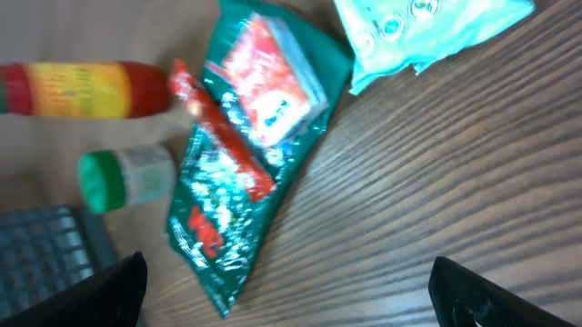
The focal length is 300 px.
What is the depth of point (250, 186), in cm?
24.0
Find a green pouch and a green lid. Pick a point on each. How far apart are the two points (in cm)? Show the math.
Green pouch: pixel (213, 204), depth ≈ 29.4 cm
Green lid: pixel (100, 168), depth ≈ 28.9 cm
Gap across the image ≈ 11.7 cm
Depth gap = 29.4 − 28.9 = 0.5 cm
Straight-line distance = √(gap across the image² + depth gap²) = √(11.7² + 0.5²) = 11.7 cm
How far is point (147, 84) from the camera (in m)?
0.307
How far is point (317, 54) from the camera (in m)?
0.189
